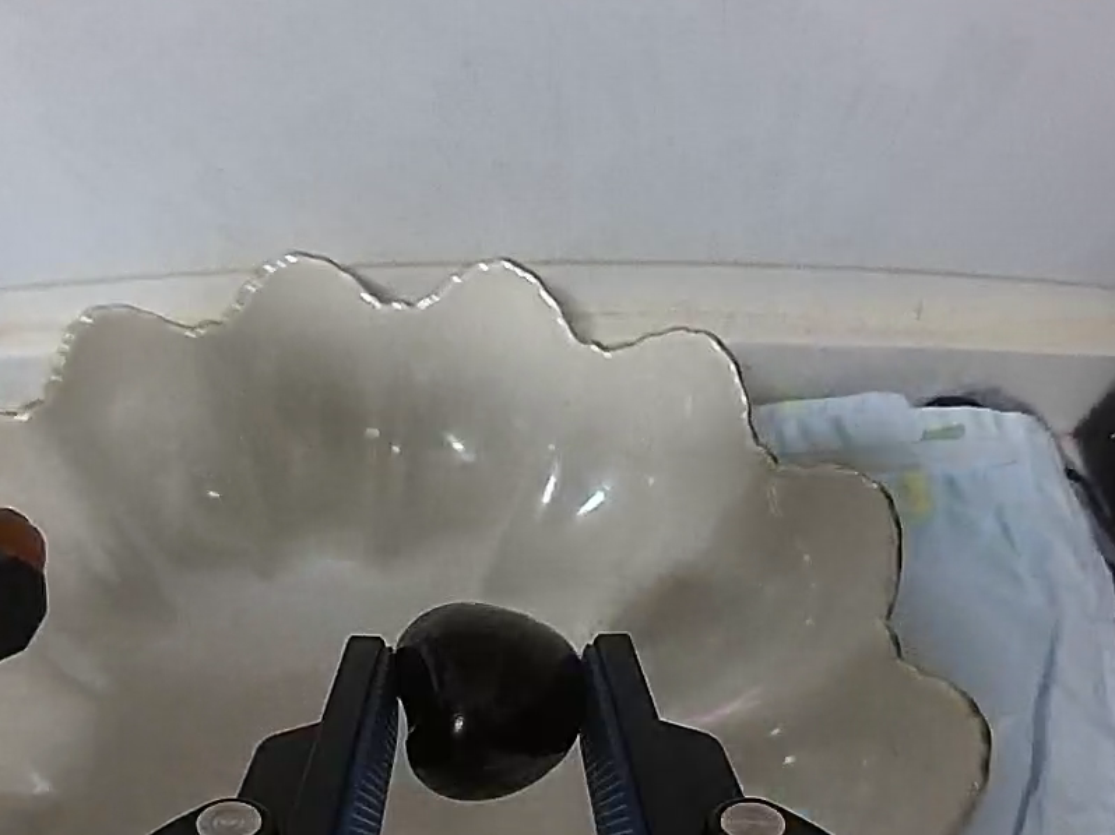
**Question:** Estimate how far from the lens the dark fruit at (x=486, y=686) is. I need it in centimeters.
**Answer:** The dark fruit at (x=486, y=686) sits about 10.9 centimeters away.

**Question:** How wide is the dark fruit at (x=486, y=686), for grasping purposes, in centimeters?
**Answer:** Close to 2.5 centimeters.

